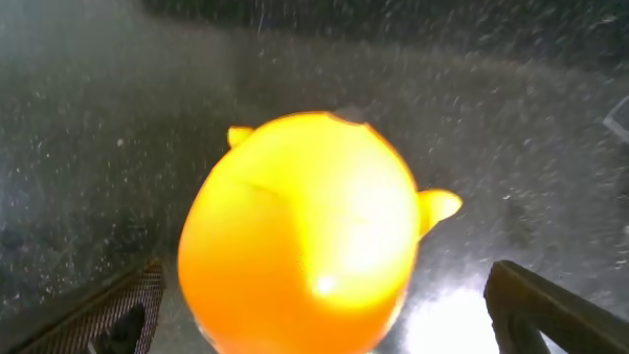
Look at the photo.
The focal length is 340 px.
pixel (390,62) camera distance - 0.215 m
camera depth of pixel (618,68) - 0.201 m
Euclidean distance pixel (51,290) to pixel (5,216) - 0.064 m
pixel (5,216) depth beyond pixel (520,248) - 0.035 m
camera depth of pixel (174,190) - 0.217 m
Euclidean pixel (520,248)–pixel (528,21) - 0.138 m
